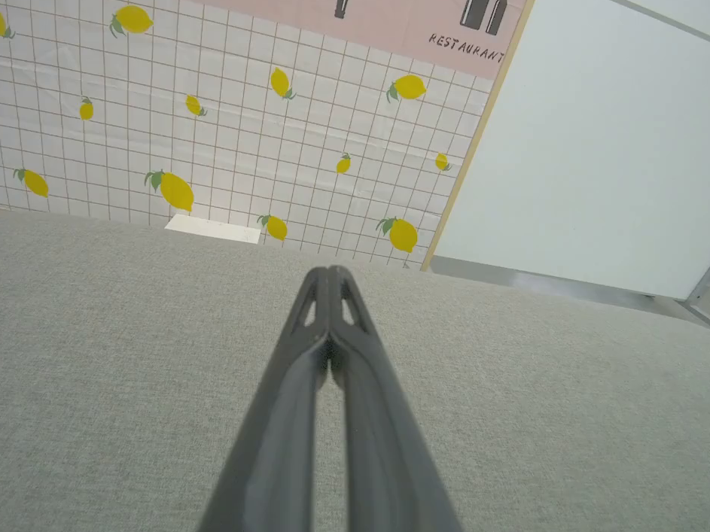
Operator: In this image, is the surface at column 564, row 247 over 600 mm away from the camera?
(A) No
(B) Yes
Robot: (B) Yes
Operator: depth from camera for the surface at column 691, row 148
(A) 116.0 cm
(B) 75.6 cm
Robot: (A) 116.0 cm
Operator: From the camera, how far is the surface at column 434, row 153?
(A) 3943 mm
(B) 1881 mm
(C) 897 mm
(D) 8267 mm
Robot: (C) 897 mm
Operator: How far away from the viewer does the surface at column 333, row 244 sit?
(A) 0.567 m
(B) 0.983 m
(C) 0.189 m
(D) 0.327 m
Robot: (B) 0.983 m
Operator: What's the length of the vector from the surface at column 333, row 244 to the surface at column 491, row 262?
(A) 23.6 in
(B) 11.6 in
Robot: (A) 23.6 in
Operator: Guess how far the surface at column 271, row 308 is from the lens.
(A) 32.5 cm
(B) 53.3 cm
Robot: (A) 32.5 cm
